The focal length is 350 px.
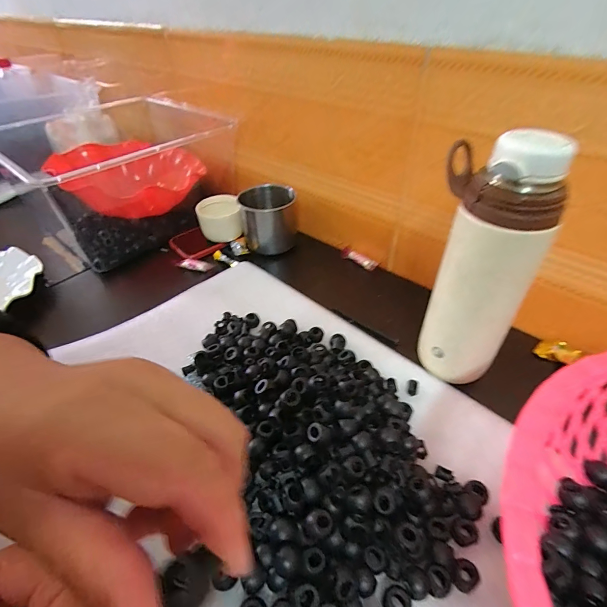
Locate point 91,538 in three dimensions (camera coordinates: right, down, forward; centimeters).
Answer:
(-6.4, 7.1, 10.6)

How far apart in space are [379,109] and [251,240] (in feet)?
0.790

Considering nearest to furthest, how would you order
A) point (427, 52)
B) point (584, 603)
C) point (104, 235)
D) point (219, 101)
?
point (584, 603) → point (427, 52) → point (104, 235) → point (219, 101)

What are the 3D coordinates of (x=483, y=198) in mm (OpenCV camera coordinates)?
(124, -72, 244)

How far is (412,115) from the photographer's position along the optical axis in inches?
14.57

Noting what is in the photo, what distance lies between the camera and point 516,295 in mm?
279

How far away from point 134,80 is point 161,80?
86 mm

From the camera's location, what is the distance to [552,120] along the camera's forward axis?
0.301 m

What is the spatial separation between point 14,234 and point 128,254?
10.00 inches

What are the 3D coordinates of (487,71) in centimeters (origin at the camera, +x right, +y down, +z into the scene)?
(16.3, -20.5, 31.3)

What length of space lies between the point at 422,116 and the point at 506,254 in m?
0.197

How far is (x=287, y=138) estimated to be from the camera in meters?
0.487

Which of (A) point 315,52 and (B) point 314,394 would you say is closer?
(B) point 314,394

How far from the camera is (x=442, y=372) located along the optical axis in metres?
0.338

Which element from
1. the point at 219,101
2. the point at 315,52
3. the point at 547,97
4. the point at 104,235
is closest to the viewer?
the point at 547,97

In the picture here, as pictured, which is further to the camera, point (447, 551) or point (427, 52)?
point (427, 52)

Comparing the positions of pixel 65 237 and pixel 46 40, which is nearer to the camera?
pixel 65 237

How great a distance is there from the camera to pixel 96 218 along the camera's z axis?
0.528 m

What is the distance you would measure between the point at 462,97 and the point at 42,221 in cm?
65.7

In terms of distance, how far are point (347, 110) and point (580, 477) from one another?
0.413 m

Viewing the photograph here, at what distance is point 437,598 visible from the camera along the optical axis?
0.224m

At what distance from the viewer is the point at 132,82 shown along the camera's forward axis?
28.39 inches

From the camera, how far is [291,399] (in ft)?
0.945
